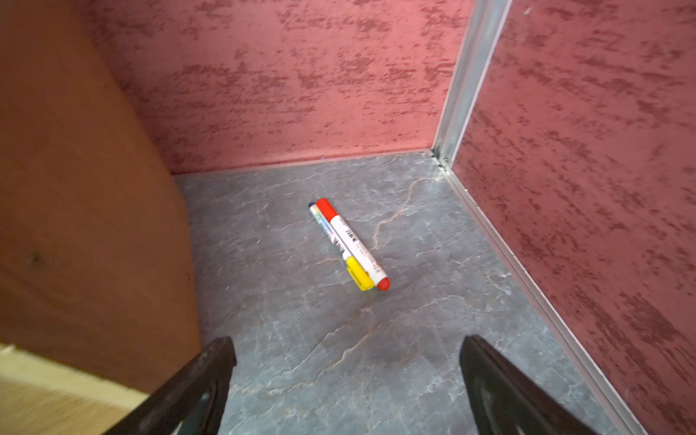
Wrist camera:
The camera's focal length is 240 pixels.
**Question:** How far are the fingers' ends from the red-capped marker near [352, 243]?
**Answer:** 7.7 inches.

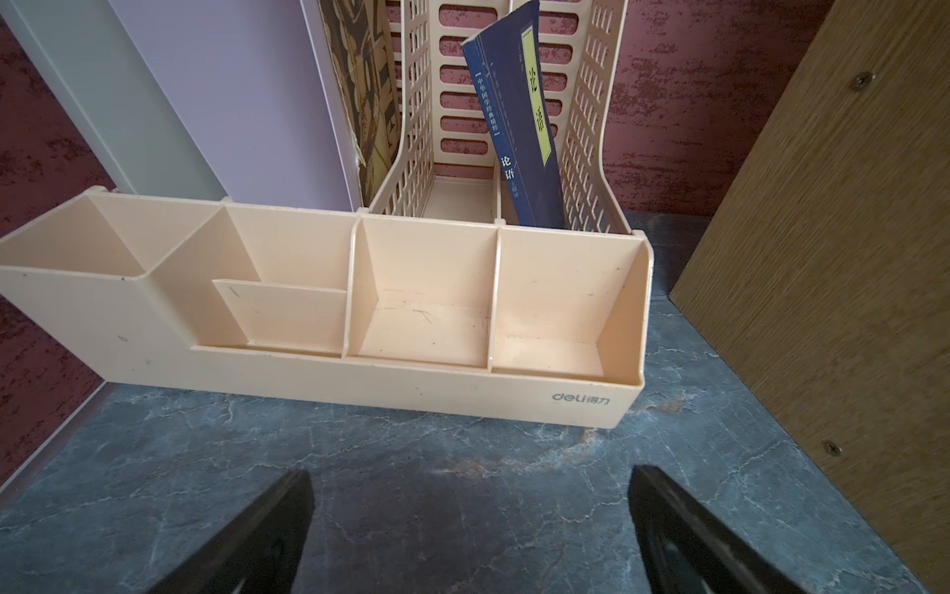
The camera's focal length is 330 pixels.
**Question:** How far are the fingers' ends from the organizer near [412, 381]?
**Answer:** 3.7 inches.

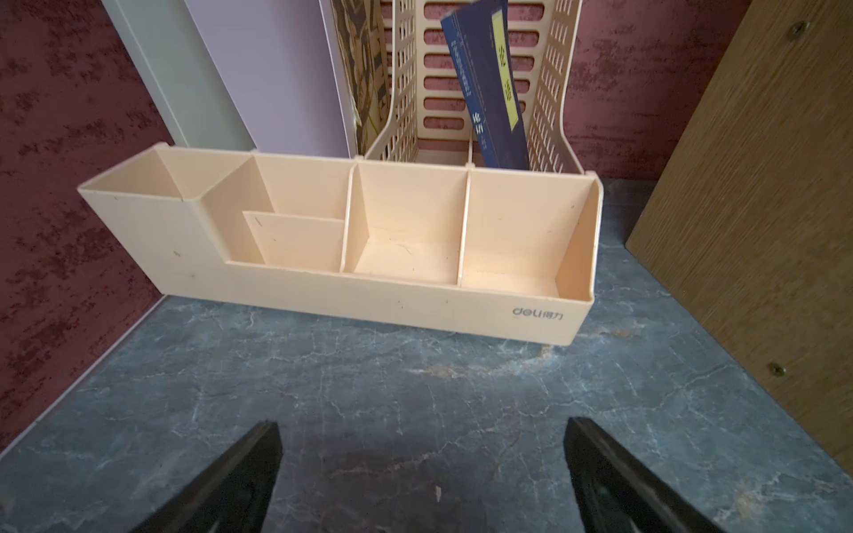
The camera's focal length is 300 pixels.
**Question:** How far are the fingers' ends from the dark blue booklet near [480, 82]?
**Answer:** 8.9 inches.

